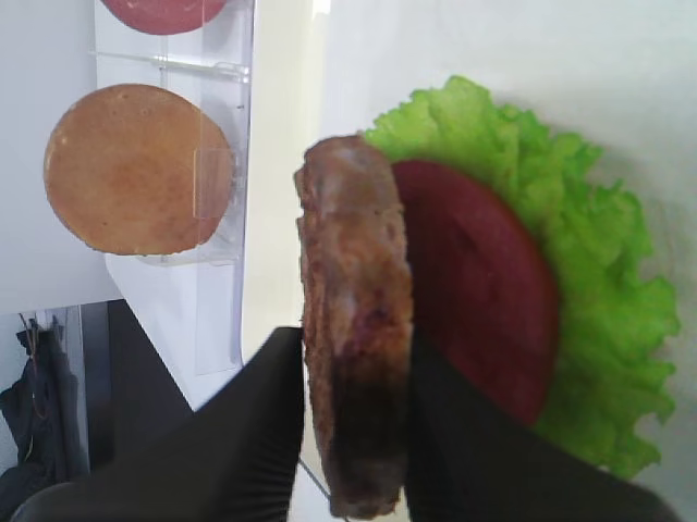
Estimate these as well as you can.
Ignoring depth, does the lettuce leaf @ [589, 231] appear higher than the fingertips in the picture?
Yes.

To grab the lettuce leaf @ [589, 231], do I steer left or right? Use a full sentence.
To bring the tool in line with the lettuce leaf, nudge it right.

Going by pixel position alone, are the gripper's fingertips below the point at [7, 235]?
Yes.

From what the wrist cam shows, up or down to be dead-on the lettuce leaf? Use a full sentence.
In this camera frame, the fingers aim at the lettuce leaf once they move up.

